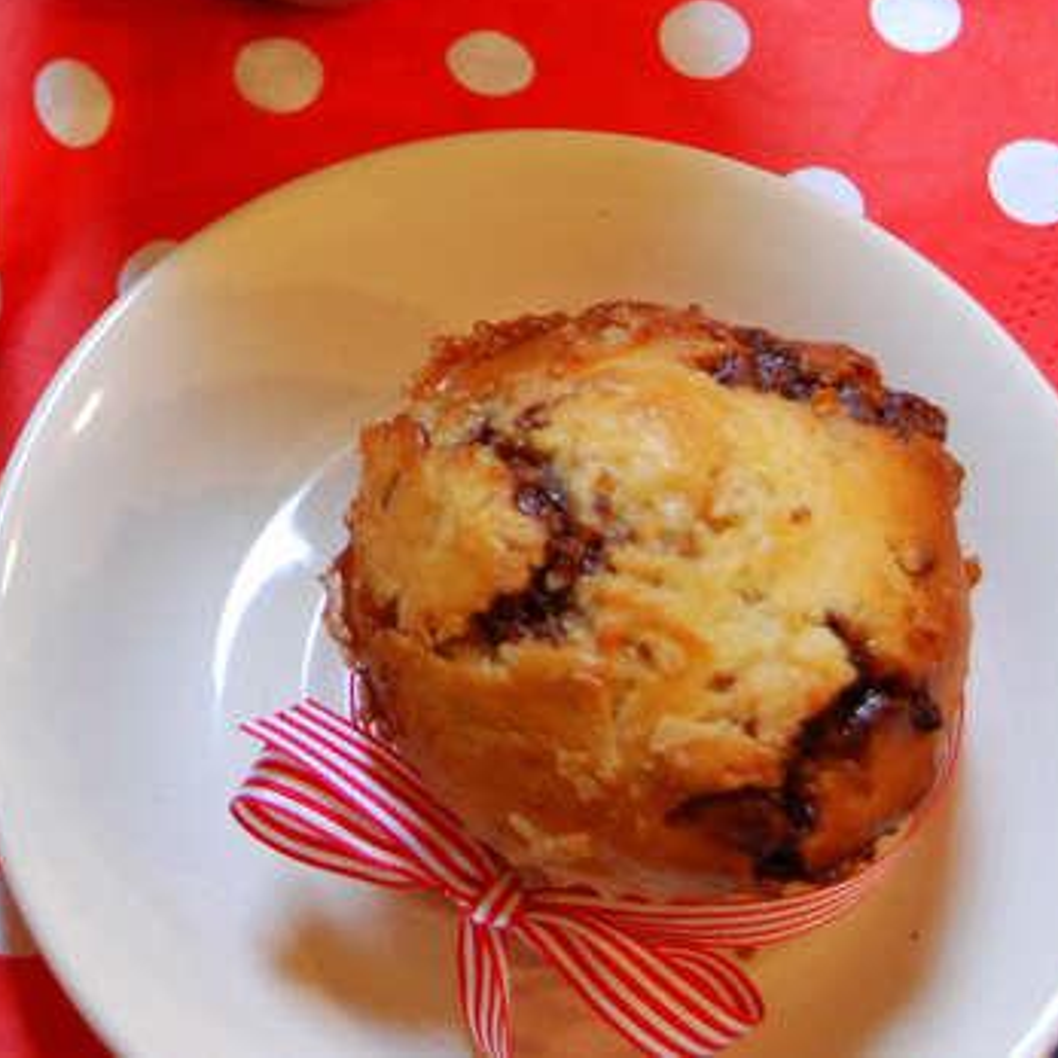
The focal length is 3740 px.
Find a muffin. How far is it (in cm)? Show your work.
Location: (660, 602)
Edges: (367, 468), (952, 730)
Size in the image = √((952 - 367)² + (730 - 468)²) = 641 px
Real size ≈ 6.8 cm
Distance = focal length × real size / size in the image = 3740 × 6.8 / 641 = 39.7 cm
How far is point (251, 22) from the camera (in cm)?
48.2
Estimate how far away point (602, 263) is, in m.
0.449
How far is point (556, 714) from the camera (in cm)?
39.4
